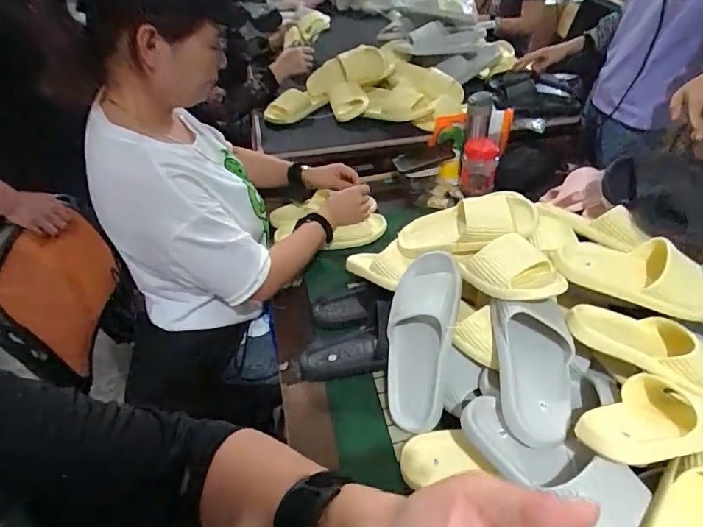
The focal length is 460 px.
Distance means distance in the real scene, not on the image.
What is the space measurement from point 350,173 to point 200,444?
2.632 feet

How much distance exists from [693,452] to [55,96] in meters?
1.080

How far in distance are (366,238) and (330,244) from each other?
0.296 feet

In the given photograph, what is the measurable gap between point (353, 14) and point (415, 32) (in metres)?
0.710

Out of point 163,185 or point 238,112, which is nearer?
point 163,185

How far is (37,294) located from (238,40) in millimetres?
1185

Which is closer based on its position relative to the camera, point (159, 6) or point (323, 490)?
point (323, 490)

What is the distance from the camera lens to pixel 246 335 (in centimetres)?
98.7

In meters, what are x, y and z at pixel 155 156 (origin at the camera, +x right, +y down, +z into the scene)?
(-0.295, -0.163, 0.723)

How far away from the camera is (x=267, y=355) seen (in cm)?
98.8

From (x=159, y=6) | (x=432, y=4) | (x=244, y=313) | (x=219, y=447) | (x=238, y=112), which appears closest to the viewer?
(x=219, y=447)

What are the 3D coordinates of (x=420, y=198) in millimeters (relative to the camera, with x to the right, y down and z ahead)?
(177, -164, 1139)

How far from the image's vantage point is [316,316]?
854 mm

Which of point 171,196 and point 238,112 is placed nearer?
point 171,196

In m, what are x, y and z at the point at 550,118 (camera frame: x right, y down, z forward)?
(0.547, -0.397, 1.208)

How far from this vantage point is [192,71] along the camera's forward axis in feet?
2.396

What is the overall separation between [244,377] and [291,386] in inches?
9.88

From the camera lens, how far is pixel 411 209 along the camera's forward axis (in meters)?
1.137

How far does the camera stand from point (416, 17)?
1.503 metres

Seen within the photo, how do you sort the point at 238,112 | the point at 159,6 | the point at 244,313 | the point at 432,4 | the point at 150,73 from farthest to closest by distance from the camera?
1. the point at 432,4
2. the point at 238,112
3. the point at 244,313
4. the point at 150,73
5. the point at 159,6

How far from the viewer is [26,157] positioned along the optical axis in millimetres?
940

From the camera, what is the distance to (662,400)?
0.587 meters

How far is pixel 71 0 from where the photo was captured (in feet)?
2.307
